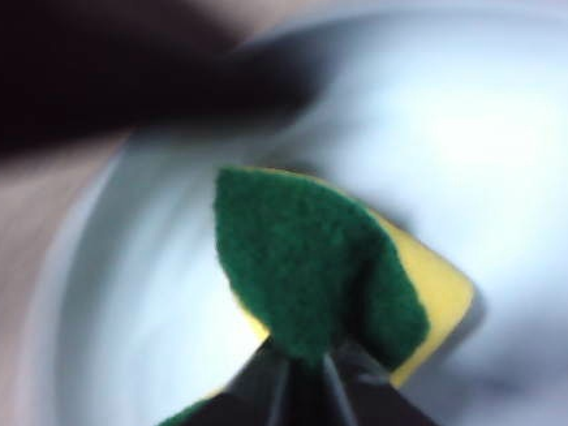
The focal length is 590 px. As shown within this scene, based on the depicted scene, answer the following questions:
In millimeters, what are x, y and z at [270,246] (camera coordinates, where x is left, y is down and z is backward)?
(3, 7, -129)

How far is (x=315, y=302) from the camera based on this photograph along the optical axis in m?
0.126

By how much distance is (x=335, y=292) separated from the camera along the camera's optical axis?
129 millimetres

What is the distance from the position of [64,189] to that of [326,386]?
0.283 m

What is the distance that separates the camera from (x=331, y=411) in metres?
0.102

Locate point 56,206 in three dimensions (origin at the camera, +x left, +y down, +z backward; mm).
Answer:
(132, -4, -348)

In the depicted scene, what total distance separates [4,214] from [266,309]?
0.284 metres

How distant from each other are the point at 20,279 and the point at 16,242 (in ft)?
0.078

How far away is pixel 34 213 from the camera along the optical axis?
35.1 cm

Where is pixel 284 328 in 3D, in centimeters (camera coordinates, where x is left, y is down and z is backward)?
(0.0, 2.5, -12.4)

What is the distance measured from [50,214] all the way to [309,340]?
0.882 feet

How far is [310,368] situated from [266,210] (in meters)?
0.037

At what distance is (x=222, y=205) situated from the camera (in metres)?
0.135

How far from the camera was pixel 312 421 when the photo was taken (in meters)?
0.117

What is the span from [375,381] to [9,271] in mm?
292

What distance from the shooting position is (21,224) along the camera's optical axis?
351 mm

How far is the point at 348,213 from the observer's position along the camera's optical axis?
13.6cm

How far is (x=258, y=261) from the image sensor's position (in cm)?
12.8
